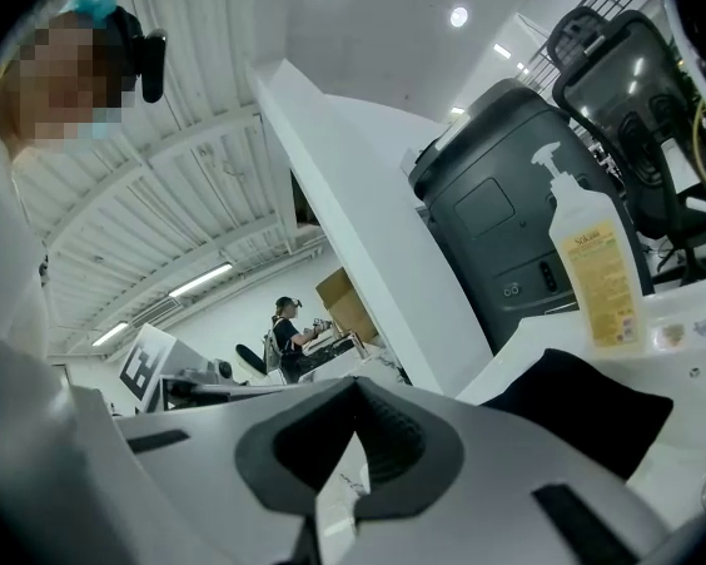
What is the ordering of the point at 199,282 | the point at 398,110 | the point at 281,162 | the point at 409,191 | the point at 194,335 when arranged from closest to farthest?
1. the point at 409,191
2. the point at 281,162
3. the point at 398,110
4. the point at 199,282
5. the point at 194,335

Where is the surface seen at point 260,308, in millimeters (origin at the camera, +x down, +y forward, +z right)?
(537, 3672, -1897)

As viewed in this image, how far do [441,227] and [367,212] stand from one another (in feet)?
0.926

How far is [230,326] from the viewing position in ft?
11.517

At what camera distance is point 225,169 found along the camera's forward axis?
1.702 meters

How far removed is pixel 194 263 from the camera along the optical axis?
2572mm

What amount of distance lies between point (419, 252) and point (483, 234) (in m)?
0.204

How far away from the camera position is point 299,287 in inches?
152.29

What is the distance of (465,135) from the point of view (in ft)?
1.285

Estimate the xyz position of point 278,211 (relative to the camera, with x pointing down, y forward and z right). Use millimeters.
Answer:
(-1040, 2574, -1085)

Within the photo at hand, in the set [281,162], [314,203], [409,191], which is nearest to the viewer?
[409,191]

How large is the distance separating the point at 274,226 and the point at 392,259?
9.441ft

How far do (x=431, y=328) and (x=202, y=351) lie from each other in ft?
15.143

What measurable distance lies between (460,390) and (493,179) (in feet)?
2.037

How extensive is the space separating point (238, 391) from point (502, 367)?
0.410 meters

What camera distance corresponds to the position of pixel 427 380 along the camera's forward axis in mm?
529

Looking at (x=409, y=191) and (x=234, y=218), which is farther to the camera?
(x=234, y=218)

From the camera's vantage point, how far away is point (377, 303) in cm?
62.8

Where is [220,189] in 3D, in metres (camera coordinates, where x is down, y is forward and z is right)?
(-1.124, 1.906, -1.598)

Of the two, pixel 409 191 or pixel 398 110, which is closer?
pixel 409 191

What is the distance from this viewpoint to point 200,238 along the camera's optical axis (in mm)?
2433

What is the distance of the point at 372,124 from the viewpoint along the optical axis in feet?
6.845

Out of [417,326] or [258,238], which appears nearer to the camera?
[417,326]
